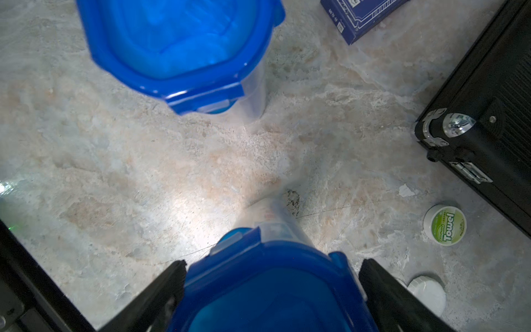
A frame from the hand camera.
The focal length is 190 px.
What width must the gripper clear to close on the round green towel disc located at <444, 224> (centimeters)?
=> 5.1 centimeters wide.
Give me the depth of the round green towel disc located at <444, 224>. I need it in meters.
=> Depth: 0.226 meters.
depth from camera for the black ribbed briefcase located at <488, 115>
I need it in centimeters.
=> Estimated at 16.1 centimeters.
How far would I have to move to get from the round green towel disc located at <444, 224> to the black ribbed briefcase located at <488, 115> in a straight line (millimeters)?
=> Looks like 128 millimeters.
